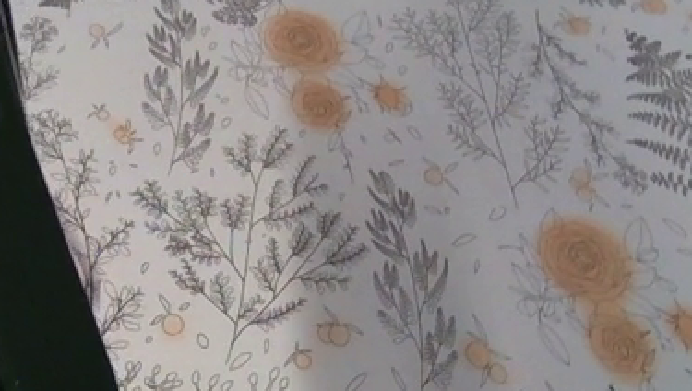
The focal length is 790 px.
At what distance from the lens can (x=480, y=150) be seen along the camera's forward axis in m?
0.41

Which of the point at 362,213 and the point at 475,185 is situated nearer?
the point at 362,213

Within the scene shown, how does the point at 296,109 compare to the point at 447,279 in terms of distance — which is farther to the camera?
the point at 296,109

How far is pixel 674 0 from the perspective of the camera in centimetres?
51.6

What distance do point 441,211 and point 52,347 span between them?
0.31m

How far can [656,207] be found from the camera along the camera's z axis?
426mm

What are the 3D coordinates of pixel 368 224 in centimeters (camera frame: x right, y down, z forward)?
(0.8, 1.3, 37.0)

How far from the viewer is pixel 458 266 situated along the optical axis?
14.66 inches

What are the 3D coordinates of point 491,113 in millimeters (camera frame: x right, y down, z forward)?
(71, -41, 427)

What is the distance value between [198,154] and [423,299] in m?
0.12

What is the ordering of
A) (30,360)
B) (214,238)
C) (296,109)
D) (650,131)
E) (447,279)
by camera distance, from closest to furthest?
(30,360) → (214,238) → (447,279) → (296,109) → (650,131)

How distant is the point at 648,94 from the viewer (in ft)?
1.53

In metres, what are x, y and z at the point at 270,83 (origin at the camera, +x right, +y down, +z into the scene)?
(-0.039, -0.055, 0.396)

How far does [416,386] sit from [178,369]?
0.10 m

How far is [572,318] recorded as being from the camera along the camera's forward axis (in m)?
0.38

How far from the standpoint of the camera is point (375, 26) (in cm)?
43.7

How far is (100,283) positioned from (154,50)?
12.9 centimetres

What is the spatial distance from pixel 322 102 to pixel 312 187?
0.167 ft

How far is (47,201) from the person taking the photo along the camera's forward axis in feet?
0.27

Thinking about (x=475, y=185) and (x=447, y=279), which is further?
(x=475, y=185)

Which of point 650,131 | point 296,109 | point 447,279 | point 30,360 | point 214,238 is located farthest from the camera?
point 650,131

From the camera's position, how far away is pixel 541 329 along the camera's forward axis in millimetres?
368

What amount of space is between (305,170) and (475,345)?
10.8cm
